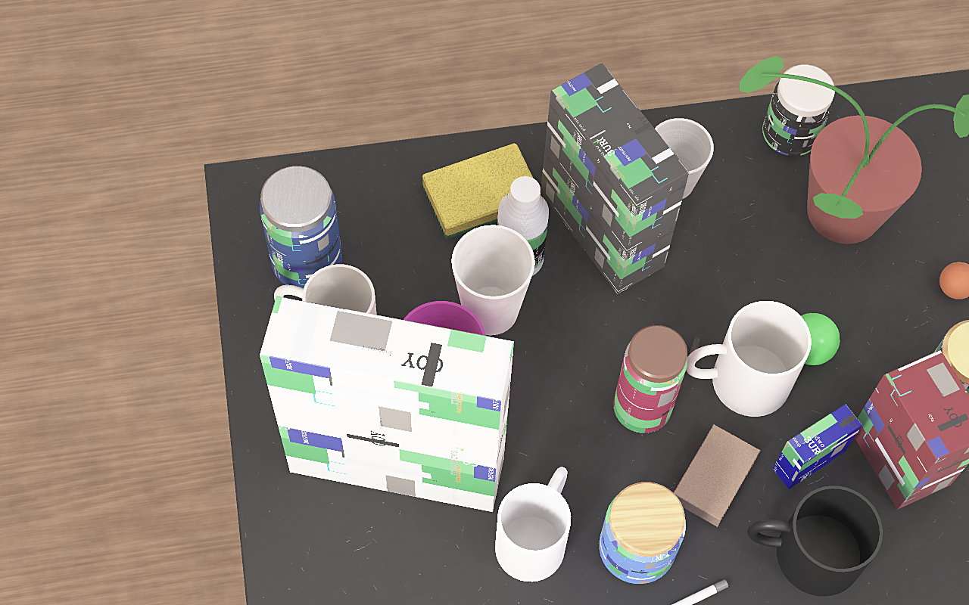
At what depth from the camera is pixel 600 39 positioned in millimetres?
2746

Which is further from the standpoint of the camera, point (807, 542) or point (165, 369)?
point (165, 369)

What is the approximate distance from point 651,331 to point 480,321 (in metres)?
0.18

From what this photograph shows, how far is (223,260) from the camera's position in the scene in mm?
1753

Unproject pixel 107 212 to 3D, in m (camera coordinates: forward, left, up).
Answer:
(2.584, 0.600, 0.143)

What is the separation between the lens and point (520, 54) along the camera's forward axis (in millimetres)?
2731

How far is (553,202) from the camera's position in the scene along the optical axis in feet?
5.83

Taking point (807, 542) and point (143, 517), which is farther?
point (143, 517)

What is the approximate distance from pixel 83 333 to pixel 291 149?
44.8 centimetres

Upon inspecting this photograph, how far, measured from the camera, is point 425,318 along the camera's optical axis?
5.435 ft

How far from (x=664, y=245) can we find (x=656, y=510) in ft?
1.01

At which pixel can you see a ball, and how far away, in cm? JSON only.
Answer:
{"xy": [955, 280], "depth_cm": 172.0}

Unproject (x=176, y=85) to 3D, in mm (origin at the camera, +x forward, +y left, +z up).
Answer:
(2691, 509, 360)

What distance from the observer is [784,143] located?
179.9 centimetres

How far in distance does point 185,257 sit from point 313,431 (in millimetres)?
1087

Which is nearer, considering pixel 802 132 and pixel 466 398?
pixel 466 398

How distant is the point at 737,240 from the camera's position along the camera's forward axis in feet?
5.83

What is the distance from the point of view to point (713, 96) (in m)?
2.70
